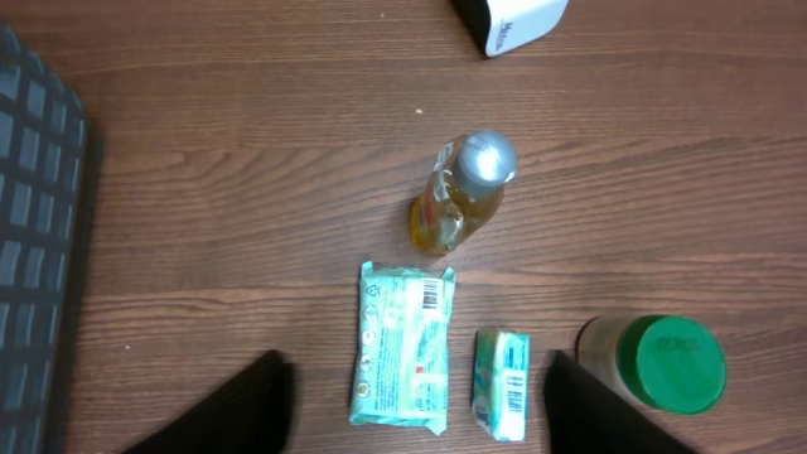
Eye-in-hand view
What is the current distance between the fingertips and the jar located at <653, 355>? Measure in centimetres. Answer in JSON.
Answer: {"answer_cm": 25.5}
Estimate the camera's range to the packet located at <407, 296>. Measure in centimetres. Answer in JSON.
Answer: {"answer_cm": 32.8}
